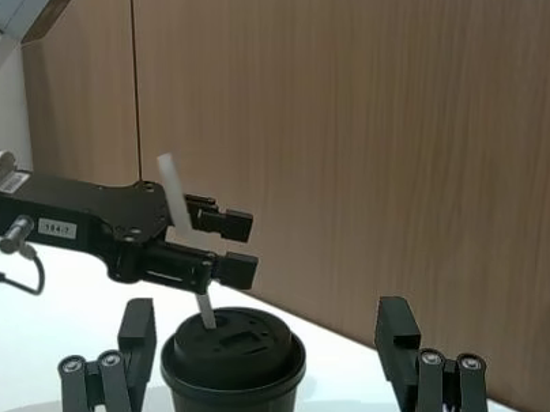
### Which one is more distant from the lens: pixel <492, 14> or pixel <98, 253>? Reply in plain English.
Seen from the camera, of pixel <492, 14> and pixel <98, 253> the further one is pixel <492, 14>.

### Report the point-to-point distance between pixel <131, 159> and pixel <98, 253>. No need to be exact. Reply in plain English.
The distance from pixel <131, 159> to pixel <98, 253> is 47 cm.

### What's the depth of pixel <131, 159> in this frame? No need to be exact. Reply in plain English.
Pixel <131, 159> is at a depth of 74 cm.

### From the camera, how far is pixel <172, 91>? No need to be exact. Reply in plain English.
Pixel <172, 91> sits 65 cm from the camera.

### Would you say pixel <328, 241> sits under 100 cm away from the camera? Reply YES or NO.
YES.

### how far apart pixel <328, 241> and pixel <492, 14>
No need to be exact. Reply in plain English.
The distance separating pixel <328, 241> and pixel <492, 14> is roughly 25 cm.

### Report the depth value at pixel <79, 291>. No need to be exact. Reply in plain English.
From the lens, pixel <79, 291> is about 63 cm away.

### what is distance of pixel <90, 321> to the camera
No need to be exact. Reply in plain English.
In camera coordinates, pixel <90, 321> has a depth of 56 cm.

